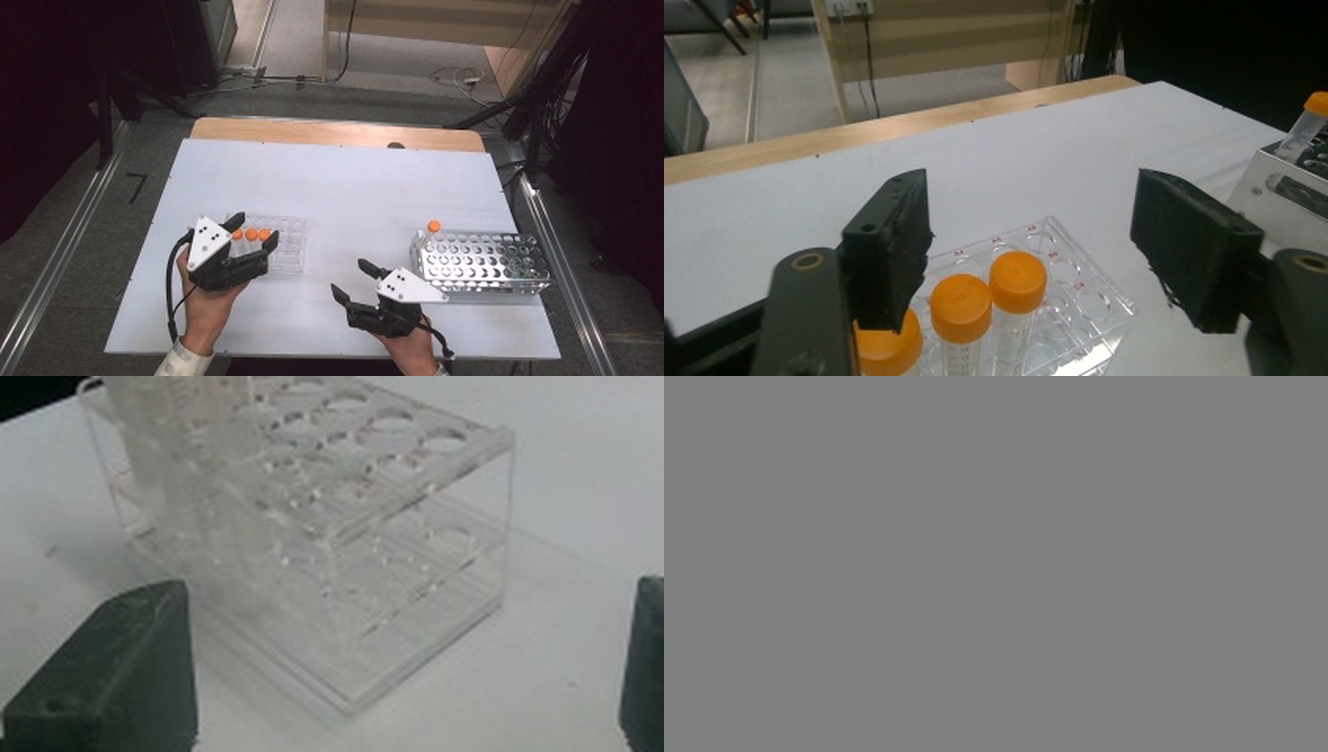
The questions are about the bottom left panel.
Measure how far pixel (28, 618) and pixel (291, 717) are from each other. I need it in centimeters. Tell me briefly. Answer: That's roughly 12.8 cm.
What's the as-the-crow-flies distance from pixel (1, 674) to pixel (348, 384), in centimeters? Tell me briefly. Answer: 17.0 cm
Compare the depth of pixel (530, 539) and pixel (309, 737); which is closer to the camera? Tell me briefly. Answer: It looks like pixel (309, 737) is nearer.
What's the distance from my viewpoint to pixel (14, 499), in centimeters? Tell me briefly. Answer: Approximately 37.6 cm.
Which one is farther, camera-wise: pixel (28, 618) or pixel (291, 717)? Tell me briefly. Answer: Pixel (28, 618), it's more distant.
